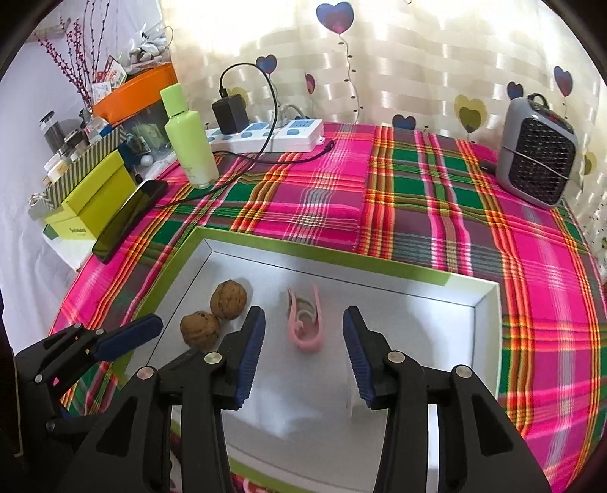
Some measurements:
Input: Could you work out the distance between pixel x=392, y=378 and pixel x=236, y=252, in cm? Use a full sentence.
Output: A straight line from pixel x=392, y=378 to pixel x=236, y=252 would be 16.2 cm long.
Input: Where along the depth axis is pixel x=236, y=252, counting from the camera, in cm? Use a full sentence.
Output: Pixel x=236, y=252 appears at a camera distance of 19.7 cm.
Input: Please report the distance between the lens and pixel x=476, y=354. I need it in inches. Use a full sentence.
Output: The z-distance from the camera to pixel x=476, y=354 is 4.4 in.
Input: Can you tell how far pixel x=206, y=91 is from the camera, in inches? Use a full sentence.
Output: Pixel x=206, y=91 lies at roughly 16.1 in from the camera.
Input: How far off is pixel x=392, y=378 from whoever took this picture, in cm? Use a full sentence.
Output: Pixel x=392, y=378 sits 6.9 cm from the camera.
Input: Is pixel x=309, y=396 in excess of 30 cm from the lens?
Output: Nope.
